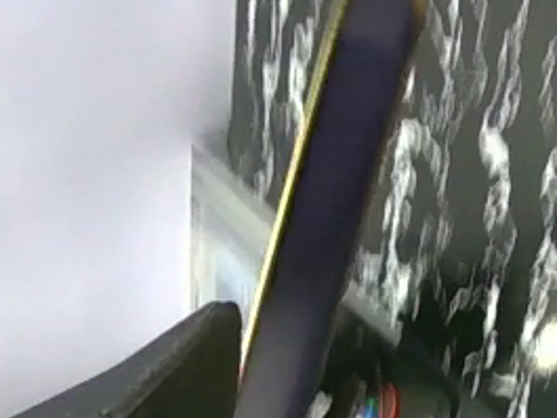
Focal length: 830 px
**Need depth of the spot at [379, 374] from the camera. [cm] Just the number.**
64.3

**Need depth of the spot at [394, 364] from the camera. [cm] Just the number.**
63.1

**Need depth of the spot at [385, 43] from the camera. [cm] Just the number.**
14.4

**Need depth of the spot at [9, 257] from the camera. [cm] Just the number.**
80.9

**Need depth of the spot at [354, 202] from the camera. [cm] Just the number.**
15.3

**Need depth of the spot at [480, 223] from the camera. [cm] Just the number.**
51.7

